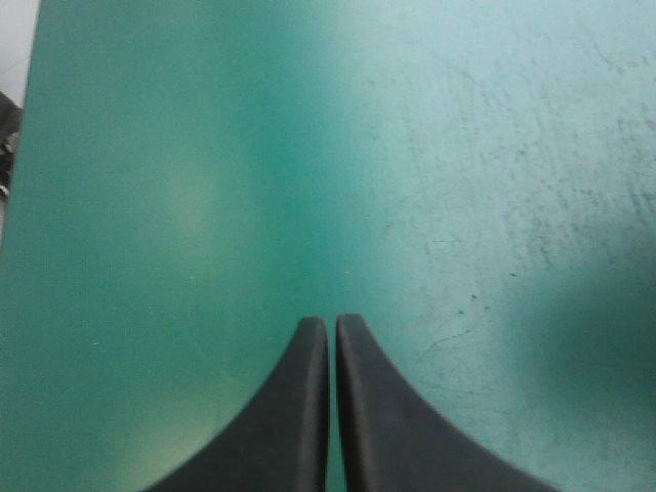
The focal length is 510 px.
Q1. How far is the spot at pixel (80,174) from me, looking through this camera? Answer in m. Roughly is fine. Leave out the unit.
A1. 0.44

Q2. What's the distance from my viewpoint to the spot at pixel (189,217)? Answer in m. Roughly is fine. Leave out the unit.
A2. 0.41

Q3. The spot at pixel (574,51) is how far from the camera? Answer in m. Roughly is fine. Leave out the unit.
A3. 0.41

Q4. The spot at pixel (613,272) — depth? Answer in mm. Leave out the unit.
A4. 337

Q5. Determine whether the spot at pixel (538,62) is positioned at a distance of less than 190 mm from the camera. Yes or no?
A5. no

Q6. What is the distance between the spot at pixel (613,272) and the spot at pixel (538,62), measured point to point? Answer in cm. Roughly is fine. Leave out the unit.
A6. 18

